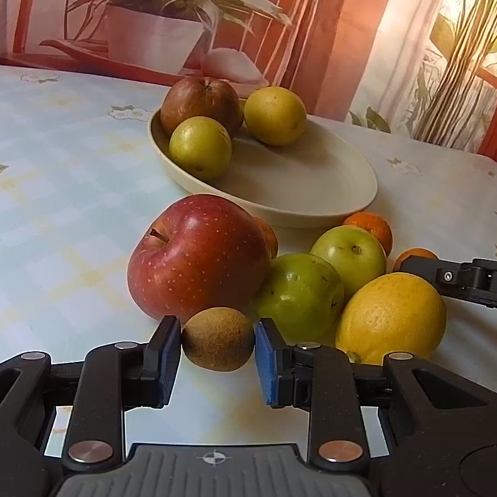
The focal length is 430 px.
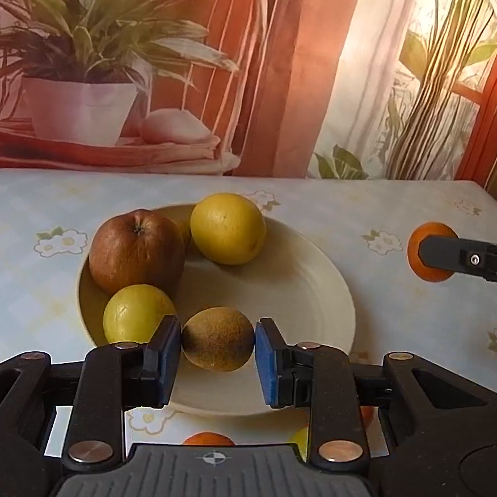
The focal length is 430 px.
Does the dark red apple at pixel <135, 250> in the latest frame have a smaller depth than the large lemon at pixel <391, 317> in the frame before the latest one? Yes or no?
no
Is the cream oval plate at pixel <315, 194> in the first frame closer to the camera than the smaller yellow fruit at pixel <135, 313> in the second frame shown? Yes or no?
no
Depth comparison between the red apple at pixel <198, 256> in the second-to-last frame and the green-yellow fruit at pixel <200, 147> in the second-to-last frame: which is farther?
green-yellow fruit
